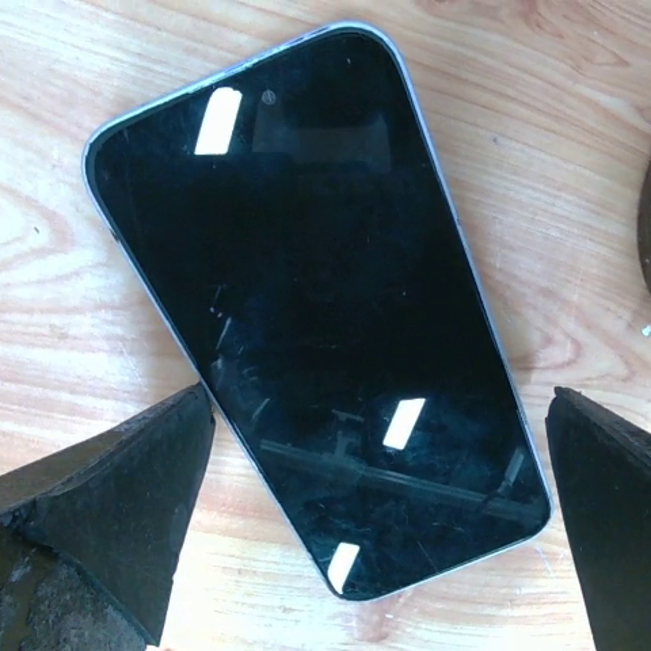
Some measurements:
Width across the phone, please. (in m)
0.073
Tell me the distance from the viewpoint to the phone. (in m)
0.131
